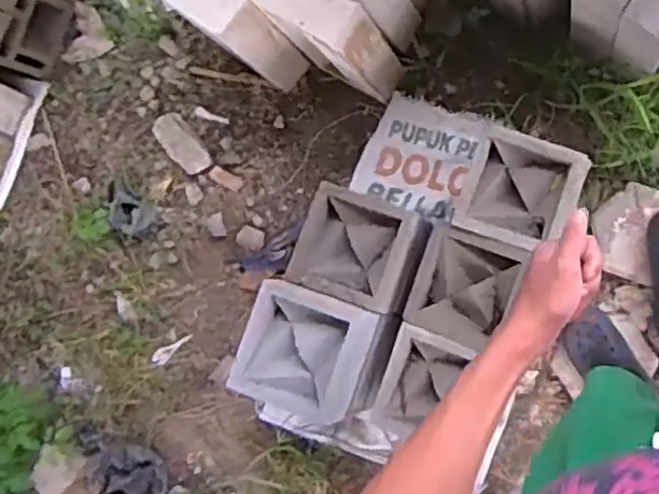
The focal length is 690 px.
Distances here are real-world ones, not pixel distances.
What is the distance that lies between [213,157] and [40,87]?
42.5 cm

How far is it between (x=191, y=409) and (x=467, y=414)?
1.280 m

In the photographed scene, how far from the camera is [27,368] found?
69.42 inches

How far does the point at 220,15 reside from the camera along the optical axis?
1.308 meters

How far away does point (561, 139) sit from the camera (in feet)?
4.766

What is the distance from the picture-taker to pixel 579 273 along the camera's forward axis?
56.7 cm

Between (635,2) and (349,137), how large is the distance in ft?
2.437

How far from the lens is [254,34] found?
1.350 metres

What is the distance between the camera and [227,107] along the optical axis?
1715mm

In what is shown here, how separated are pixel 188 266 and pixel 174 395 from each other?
300 millimetres

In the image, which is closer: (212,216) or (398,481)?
(398,481)

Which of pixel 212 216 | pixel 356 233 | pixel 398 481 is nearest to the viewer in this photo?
pixel 398 481

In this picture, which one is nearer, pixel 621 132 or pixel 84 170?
pixel 621 132

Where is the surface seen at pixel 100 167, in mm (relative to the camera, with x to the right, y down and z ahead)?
(-517, -195, 1757)

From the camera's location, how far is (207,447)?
1.746m

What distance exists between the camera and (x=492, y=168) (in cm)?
125.4

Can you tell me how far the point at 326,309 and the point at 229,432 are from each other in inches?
25.17

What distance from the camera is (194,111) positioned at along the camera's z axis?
172.9cm

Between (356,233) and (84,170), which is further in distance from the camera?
(84,170)

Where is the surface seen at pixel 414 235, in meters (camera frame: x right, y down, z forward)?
(0.162, -0.024, 1.287)

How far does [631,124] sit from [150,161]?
1112mm

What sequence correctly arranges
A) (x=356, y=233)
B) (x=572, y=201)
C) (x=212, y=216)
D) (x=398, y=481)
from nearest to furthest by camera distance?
(x=398, y=481)
(x=572, y=201)
(x=356, y=233)
(x=212, y=216)

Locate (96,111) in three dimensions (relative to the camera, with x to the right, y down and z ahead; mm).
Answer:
(-541, -334, 1793)
